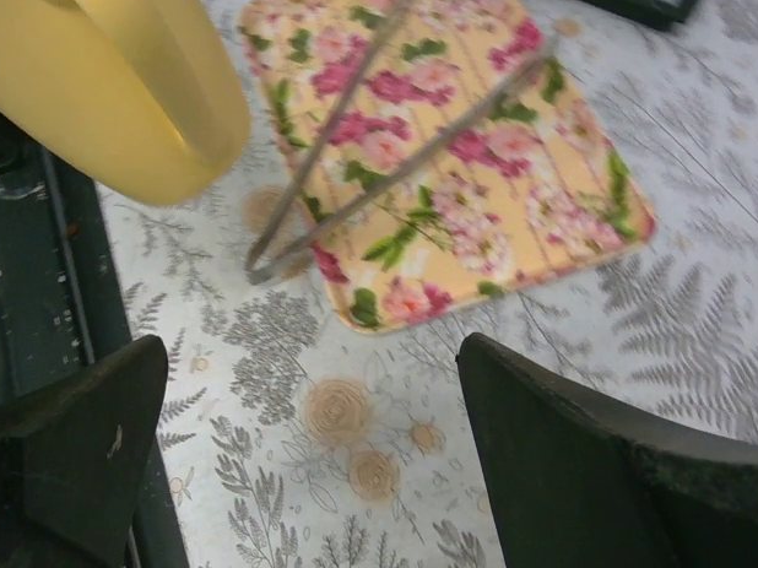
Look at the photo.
Does the part of the floral tray at (521, 209) lie within pixel columns width / 2 to width?
Yes.
Turning the picture 90 degrees anticlockwise into portrait, which half would hold the floral tray at (521, 209), the top or bottom?
Top.
